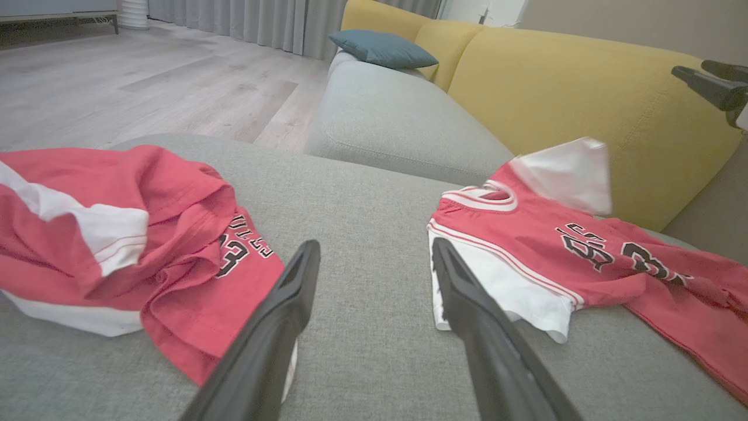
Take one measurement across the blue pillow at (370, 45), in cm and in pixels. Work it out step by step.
Real size ≈ 64.6 cm
Opposite edges: (329, 35), (437, 62)
Size in pixels = √((437 - 329)² + (62 - 35)²) = 111 px
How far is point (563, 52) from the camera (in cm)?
76.5
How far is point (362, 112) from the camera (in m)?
0.691
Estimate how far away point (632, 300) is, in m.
0.277
